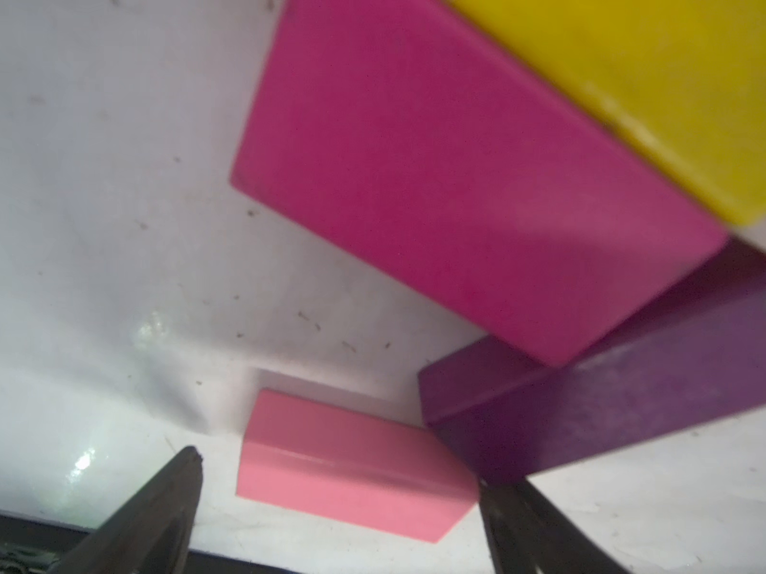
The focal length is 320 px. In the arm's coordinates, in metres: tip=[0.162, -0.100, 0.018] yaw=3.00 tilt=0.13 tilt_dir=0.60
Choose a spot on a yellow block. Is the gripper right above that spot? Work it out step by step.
Yellow block: pixel (661, 85)
Going straight down, the gripper lands at: (341, 465)
Error right in the image ≈ 0.034 m
Error up in the image ≈ 0.092 m
Image right, in the arm's axes = (cos(yaw), sin(yaw)) = (cos(3.00), sin(3.00)) = (-0.990, 0.141)
Image up, in the arm's axes = (-sin(yaw), cos(yaw)) = (-0.141, -0.990)
Move = error right * image right + error up * image up = 0.034 * (-0.990, 0.141) + 0.092 * (-0.141, -0.990) = (-0.047, -0.086) m
Target = tip + move = (0.162, -0.100) + (-0.047, -0.086) = (0.115, -0.186) m
Distance to move = sqrt((-0.047)^2 + (-0.086)^2) = 0.098 m
Lined up (within 0.02 m)? 0.098 >= 0.02, so no
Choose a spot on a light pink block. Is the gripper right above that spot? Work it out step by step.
Light pink block: pixel (352, 462)
Going straight down, the gripper lands at: (341, 465)
Error right in the image ≈ 0.003 m
Error up in the image ≈ 0.019 m
Image right, in the arm's axes = (cos(yaw), sin(yaw)) = (cos(3.00), sin(3.00)) = (-0.990, 0.141)
Image up, in the arm's axes = (-sin(yaw), cos(yaw)) = (-0.141, -0.990)
Move = error right * image right + error up * image up = 0.003 * (-0.990, 0.141) + 0.019 * (-0.141, -0.990) = (-0.006, -0.018) m
Target = tip + move = (0.162, -0.100) + (-0.006, -0.018) = (0.156, -0.118) m
Distance to move = sqrt((-0.006)^2 + (-0.018)^2) = 0.019 m
Lined up (within 0.02 m)? 0.019 < 0.02, so yes
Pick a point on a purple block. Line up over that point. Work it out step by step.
Purple block: pixel (635, 397)
Going straight down, the gripper lands at: (341, 465)
Error right in the image ≈ 0.053 m
Error up in the image ≈ 0.048 m
Image right, in the arm's axes = (cos(yaw), sin(yaw)) = (cos(3.00), sin(3.00)) = (-0.990, 0.141)
Image up, in the arm's axes = (-sin(yaw), cos(yaw)) = (-0.141, -0.990)
Move = error right * image right + error up * image up = 0.053 * (-0.990, 0.141) + 0.048 * (-0.141, -0.990) = (-0.059, -0.040) m
Target = tip + move = (0.162, -0.100) + (-0.059, -0.040) = (0.103, -0.140) m
Distance to move = sqrt((-0.059)^2 + (-0.040)^2) = 0.071 m
Already lined up (within 0.02 m)? 0.071 >= 0.02, so no
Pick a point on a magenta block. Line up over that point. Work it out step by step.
Magenta block: pixel (461, 189)
Going straight down, the gripper lands at: (341, 465)
Error right in the image ≈ 0.017 m
Error up in the image ≈ 0.081 m
Image right, in the arm's axes = (cos(yaw), sin(yaw)) = (cos(3.00), sin(3.00)) = (-0.990, 0.141)
Image up, in the arm's axes = (-sin(yaw), cos(yaw)) = (-0.141, -0.990)
Move = error right * image right + error up * image up = 0.017 * (-0.990, 0.141) + 0.081 * (-0.141, -0.990) = (-0.028, -0.078) m
Target = tip + move = (0.162, -0.100) + (-0.028, -0.078) = (0.134, -0.178) m
Distance to move = sqrt((-0.028)^2 + (-0.078)^2) = 0.083 m
Already lined up (within 0.02 m)? 0.083 >= 0.02, so no
